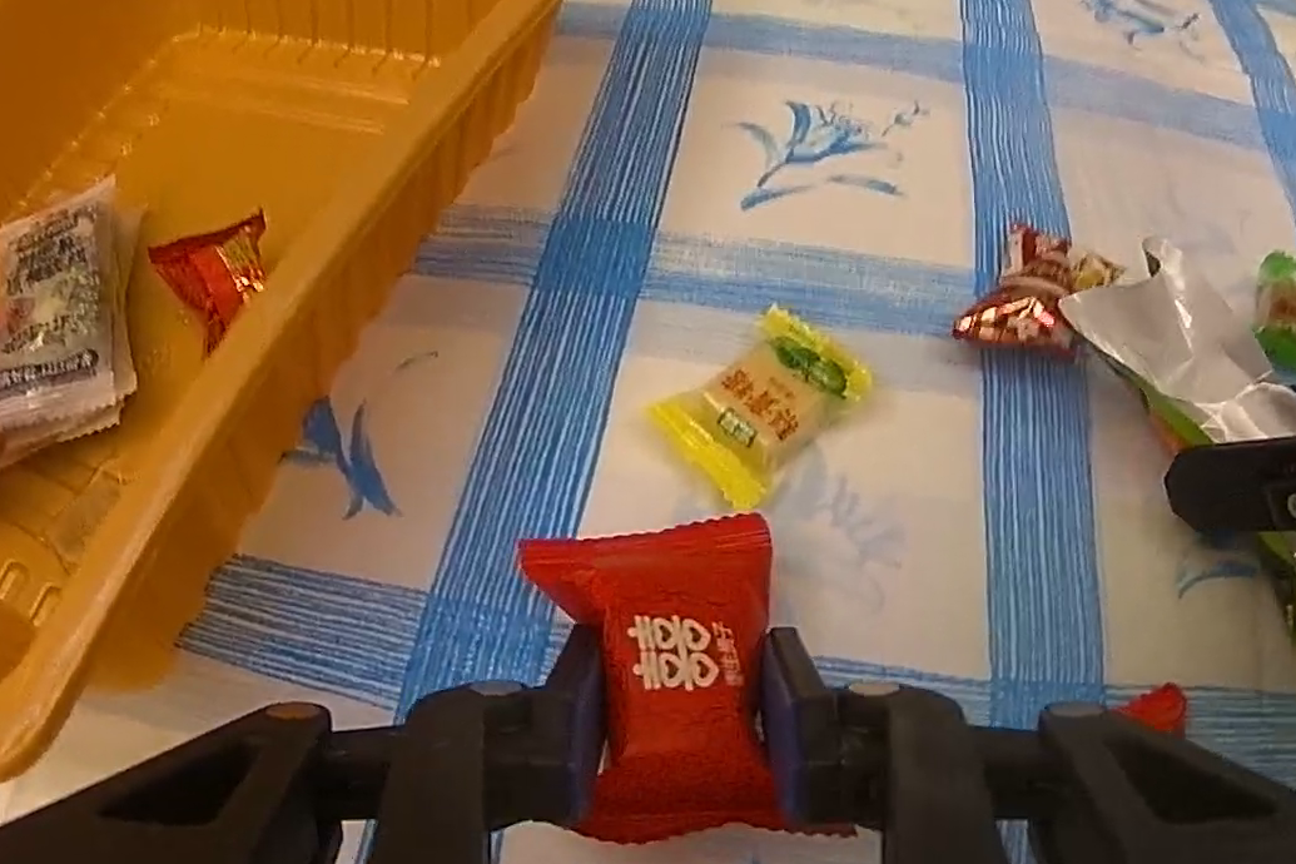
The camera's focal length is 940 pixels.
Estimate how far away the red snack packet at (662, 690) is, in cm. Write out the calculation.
True size ≈ 5.1 cm
Edges: (642, 532), (681, 836)
Size in pixels = √((681 - 642)² + (836 - 532)²) = 306 px
Distance from the camera = focal length · true size / size in pixels = 940 · 5.1 / 306 = 15.7 cm
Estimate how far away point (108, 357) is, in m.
0.196
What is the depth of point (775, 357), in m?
0.208
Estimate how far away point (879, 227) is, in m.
0.247
